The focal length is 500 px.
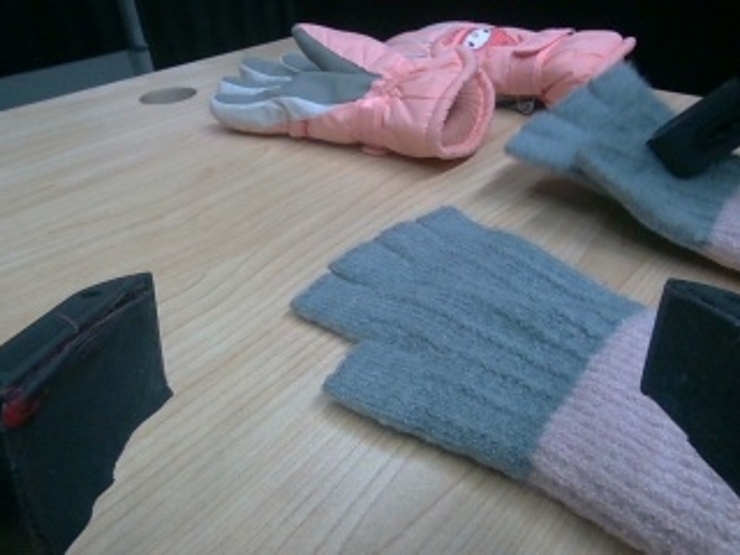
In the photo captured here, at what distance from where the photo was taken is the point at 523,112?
14.52 inches

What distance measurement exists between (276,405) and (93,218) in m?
0.174

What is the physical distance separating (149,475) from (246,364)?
0.157ft

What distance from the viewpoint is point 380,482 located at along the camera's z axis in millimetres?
140

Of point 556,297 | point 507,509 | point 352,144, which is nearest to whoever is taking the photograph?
point 507,509

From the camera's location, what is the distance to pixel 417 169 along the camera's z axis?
30.1cm

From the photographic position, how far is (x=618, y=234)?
23.9cm

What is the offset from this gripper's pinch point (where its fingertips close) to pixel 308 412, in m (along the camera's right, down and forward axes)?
(-0.026, 0.036, 0.046)

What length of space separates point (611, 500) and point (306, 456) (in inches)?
3.22

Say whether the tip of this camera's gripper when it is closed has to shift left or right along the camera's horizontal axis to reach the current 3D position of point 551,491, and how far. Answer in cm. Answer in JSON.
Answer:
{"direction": "right", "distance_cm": 4.1}

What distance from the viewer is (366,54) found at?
0.343m

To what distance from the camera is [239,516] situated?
132 millimetres

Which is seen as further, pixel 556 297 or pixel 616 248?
pixel 616 248

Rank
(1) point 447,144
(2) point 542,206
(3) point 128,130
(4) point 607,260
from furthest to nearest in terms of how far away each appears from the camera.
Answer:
(3) point 128,130
(1) point 447,144
(2) point 542,206
(4) point 607,260

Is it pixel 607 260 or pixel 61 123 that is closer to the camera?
pixel 607 260

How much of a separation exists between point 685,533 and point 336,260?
0.481 ft

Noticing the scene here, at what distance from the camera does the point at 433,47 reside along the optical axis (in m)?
0.382

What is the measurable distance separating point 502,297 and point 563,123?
0.125 m

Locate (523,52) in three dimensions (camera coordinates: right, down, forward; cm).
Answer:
(10.6, -15.6, 34.9)

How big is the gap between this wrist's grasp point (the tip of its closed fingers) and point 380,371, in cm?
5.4

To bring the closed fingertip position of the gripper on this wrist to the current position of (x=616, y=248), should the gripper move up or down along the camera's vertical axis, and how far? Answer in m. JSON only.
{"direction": "up", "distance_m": 0.021}

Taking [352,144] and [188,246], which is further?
[352,144]

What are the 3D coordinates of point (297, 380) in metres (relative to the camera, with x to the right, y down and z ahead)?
(-0.025, 0.035, 0.170)

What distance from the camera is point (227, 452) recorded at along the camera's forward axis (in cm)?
14.8

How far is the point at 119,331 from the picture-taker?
77 mm

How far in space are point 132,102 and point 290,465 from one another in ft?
1.293

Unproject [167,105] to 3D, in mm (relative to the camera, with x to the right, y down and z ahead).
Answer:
(-170, -145, 416)
